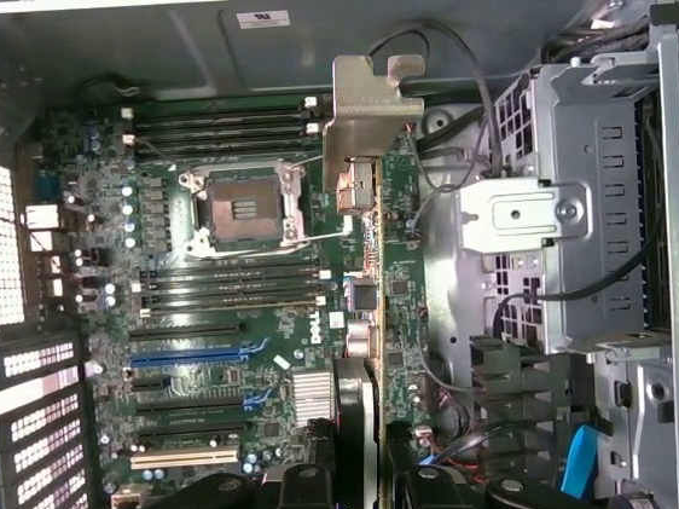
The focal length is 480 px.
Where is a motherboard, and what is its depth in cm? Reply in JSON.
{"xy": [218, 277], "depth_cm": 38.6}
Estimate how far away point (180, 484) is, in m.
0.39
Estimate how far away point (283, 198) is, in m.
0.38
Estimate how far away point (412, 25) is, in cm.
29.2
